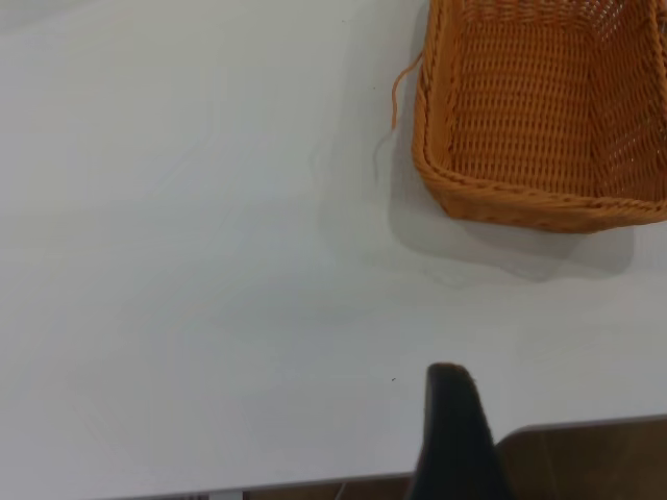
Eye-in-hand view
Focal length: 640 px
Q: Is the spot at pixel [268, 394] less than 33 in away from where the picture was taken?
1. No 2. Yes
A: 2.
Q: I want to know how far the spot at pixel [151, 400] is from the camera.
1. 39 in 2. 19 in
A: 2.
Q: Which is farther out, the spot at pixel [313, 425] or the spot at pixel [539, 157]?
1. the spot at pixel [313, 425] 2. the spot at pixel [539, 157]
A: 2.
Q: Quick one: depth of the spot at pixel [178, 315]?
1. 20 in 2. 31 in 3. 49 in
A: 1.
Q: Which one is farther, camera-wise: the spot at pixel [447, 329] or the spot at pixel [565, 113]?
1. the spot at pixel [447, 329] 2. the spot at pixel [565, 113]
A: 2.
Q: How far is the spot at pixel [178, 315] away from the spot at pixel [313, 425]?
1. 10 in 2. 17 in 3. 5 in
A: 3.
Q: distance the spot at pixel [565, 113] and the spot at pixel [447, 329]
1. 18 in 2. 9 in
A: 2.
